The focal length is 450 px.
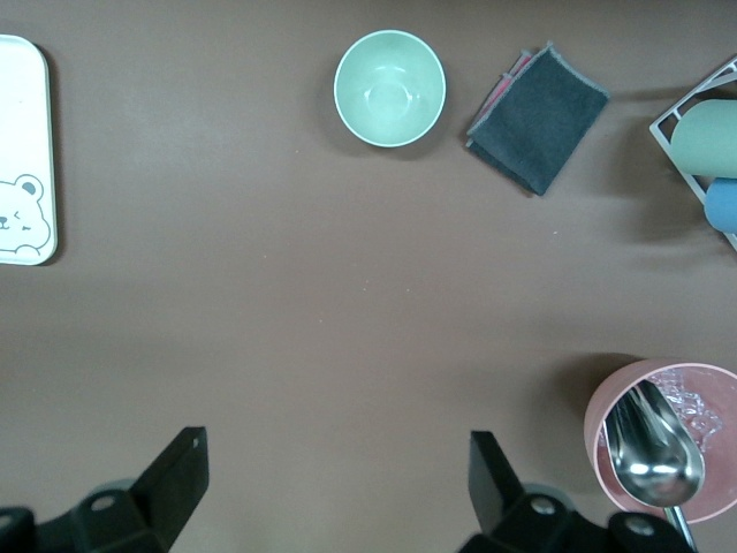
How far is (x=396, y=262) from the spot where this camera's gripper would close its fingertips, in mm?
411

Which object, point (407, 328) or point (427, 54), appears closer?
point (427, 54)

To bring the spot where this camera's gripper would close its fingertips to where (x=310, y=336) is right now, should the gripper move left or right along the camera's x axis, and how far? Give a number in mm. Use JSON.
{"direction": "left", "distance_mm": 69}

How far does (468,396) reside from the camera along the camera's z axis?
59.4 cm

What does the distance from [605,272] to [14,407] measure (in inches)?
31.67

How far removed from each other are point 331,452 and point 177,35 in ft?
1.838

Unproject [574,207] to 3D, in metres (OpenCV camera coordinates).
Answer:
(0.253, -0.088, 0.553)

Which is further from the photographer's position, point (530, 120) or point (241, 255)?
point (241, 255)

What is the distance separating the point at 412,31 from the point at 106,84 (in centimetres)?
37.2

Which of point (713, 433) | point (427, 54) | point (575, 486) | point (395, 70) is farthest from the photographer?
point (575, 486)

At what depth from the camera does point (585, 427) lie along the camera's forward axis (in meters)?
0.549

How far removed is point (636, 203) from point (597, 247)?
71 mm

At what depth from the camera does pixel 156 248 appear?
1.849 feet

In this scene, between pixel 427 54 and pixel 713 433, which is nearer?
pixel 427 54

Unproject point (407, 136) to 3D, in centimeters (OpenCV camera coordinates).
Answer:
(4.1, -16.3, 51.3)

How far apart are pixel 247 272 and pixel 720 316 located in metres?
0.616

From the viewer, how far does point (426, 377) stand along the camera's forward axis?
590 mm

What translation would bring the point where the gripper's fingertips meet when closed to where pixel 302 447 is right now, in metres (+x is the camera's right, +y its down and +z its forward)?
(-0.084, 0.172, 0.443)

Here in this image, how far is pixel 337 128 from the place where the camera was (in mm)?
539

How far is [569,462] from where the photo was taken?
60.9 centimetres

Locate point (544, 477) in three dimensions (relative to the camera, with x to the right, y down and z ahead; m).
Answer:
(0.239, 0.276, 0.613)

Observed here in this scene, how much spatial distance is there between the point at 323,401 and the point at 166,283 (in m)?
0.255

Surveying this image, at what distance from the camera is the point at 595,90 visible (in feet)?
1.698

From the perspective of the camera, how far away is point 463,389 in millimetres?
593

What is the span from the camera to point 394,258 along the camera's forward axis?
0.564 meters

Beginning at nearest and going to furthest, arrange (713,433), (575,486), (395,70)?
(395,70)
(713,433)
(575,486)

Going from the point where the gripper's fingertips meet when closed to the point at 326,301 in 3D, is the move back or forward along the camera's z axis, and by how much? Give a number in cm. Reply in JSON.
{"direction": "forward", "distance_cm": 41.0}
